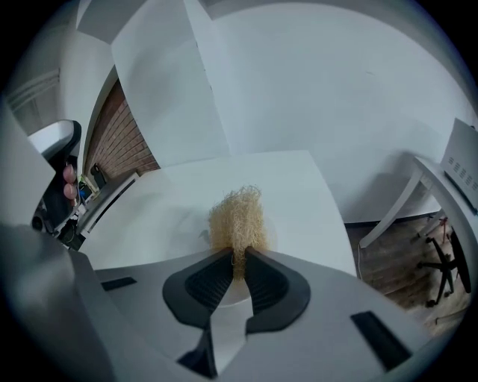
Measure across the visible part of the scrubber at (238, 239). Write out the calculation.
Physical span ≈ 8.0 cm
Edge pixels: (231, 191), (244, 278)
Span in pixels = √((244 - 231)² + (278 - 191)²) = 88 px
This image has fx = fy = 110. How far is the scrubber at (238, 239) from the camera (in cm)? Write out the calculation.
Distance = focal length · physical span / span in pixels = 110 · 8.0 / 88 = 10.0 cm
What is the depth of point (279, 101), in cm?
33.3
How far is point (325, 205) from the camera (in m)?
0.149
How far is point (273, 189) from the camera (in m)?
0.204
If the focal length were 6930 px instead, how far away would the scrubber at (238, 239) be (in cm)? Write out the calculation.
Distance = focal length · physical span / span in pixels = 6930 · 8.0 / 88 = 630.0 cm
